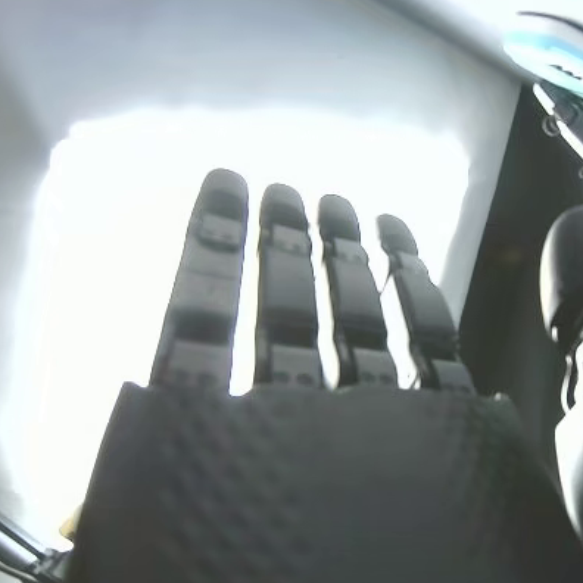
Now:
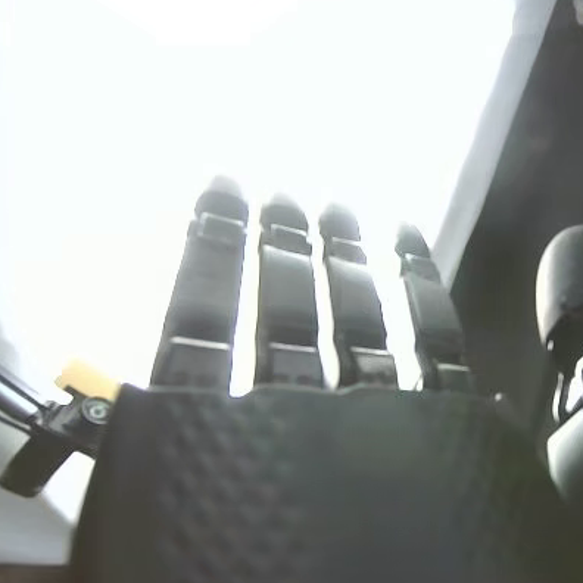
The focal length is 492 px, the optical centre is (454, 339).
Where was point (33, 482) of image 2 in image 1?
out of view
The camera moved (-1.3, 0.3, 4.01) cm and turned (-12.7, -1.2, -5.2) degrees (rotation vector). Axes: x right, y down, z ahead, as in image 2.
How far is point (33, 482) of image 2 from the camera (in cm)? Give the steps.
In image 1: out of view, so can't triangulate
Depth ≈ 32.2 cm
